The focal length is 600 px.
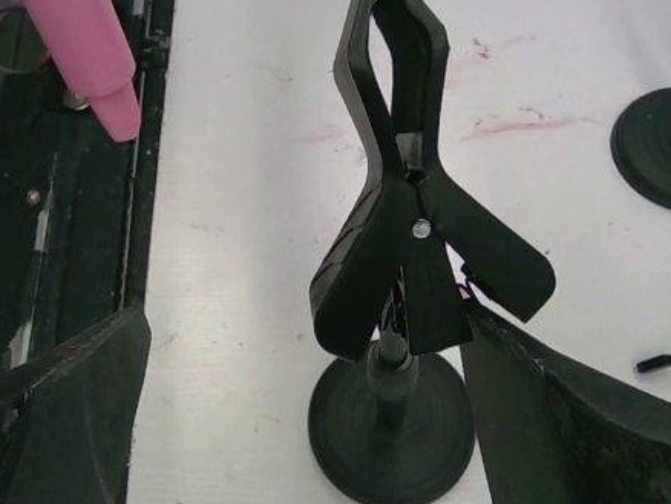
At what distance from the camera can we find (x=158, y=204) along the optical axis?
0.484m

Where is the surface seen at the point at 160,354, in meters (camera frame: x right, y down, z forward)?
(-0.127, 0.074, 0.435)

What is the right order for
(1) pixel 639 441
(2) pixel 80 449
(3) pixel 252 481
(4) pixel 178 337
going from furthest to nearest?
(4) pixel 178 337 → (3) pixel 252 481 → (2) pixel 80 449 → (1) pixel 639 441

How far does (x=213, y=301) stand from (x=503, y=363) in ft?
1.168

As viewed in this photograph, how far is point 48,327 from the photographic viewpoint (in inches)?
17.59

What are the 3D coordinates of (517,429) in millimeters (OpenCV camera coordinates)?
(32, 31, 107)

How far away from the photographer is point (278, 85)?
1.724 ft

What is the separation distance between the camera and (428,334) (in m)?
0.160

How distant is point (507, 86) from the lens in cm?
51.1

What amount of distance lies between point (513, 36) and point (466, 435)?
0.349 metres

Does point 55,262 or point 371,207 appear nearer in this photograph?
point 371,207

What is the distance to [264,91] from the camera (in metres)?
0.524

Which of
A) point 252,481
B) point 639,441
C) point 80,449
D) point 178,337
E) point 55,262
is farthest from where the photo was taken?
point 55,262

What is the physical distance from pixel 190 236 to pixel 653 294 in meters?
0.347

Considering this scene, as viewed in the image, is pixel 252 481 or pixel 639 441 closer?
pixel 639 441

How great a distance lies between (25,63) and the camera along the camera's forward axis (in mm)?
553

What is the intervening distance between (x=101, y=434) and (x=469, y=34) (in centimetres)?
50.6

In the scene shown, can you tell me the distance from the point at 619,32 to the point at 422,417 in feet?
1.253

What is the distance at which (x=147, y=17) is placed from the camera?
0.571 m

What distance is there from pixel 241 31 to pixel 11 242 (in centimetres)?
27.4

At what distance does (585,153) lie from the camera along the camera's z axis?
1.576 ft

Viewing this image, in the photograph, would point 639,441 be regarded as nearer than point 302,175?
Yes

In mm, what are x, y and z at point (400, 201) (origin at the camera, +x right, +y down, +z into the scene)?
(16, -13, 151)
